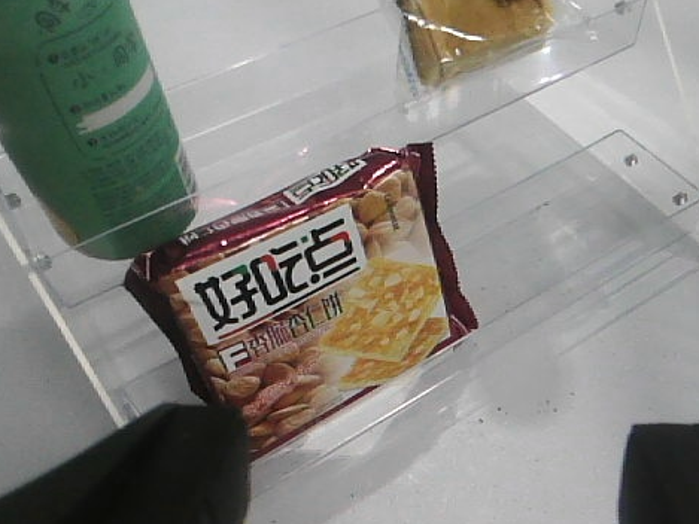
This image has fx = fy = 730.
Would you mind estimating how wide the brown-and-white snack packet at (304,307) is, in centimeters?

13.4 cm

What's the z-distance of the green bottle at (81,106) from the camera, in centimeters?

27.0 cm

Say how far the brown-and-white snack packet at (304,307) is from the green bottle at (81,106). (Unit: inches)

4.7 in

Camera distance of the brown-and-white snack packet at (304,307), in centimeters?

33.1 cm

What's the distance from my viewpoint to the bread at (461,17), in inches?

14.4 in

